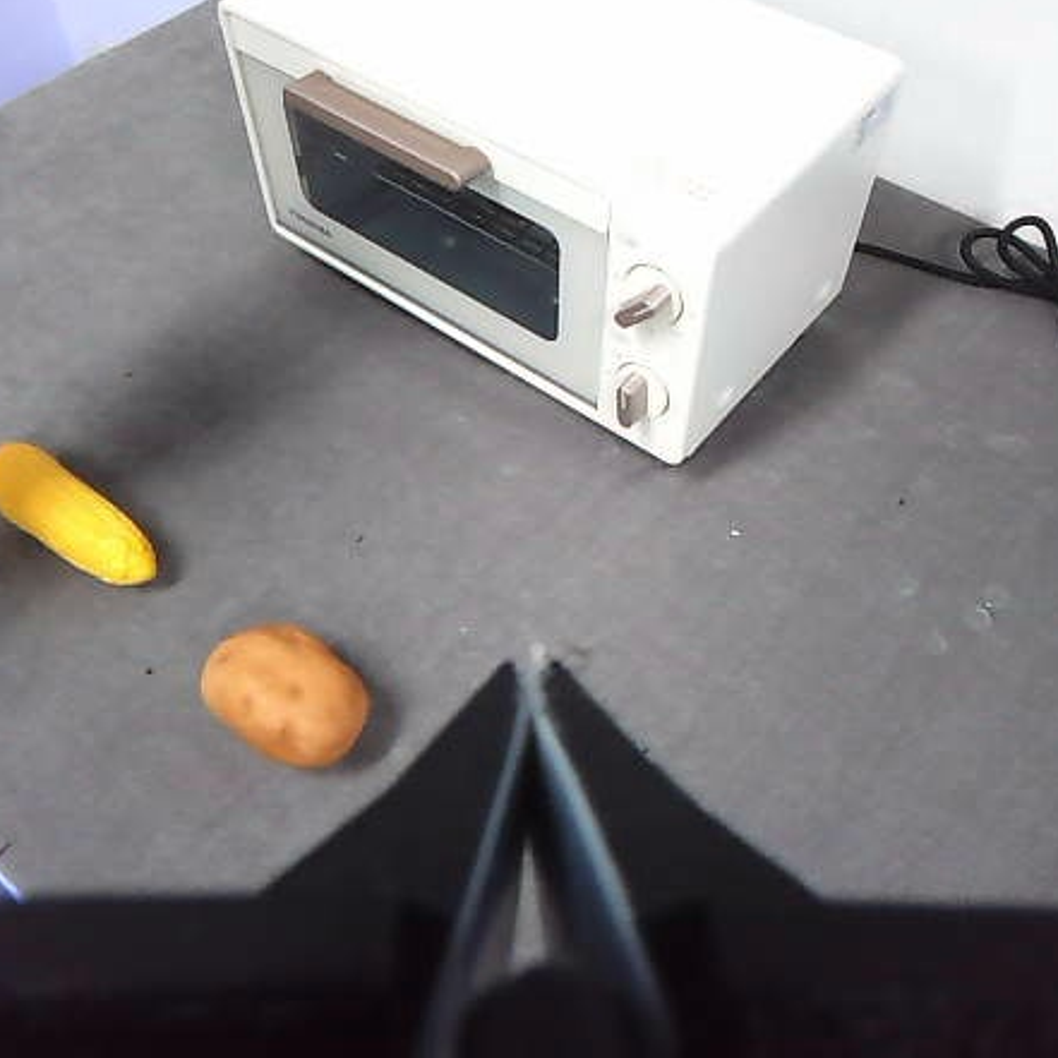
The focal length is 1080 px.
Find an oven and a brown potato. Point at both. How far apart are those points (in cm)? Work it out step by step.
Oven: pixel (562, 173), depth ~ 56.9 cm
Brown potato: pixel (289, 696), depth ~ 54.3 cm
Gap in the image plane ~ 30.3 cm
Depth gap = 56.9 - 54.3 = 2.6 cm
Total distance = sqrt(gap in the image plane**2 + depth gap**2) = sqrt(30.3**2 + 2.6**2) = 30.4 cm
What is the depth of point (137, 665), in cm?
61.0
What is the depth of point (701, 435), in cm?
67.2
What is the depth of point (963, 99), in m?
0.80
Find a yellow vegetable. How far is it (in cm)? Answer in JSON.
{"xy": [63, 512], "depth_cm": 63.2}
